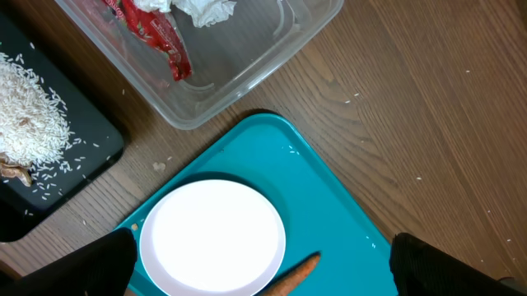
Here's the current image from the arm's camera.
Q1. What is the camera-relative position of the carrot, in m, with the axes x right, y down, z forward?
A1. (0.052, 0.175, 0.381)

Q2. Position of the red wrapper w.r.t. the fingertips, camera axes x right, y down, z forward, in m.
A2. (-0.115, -0.159, 0.172)

